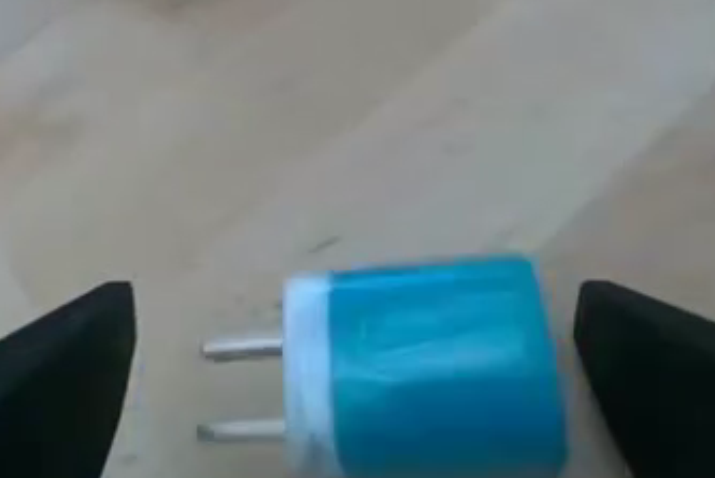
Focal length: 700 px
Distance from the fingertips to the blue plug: 1 inch.
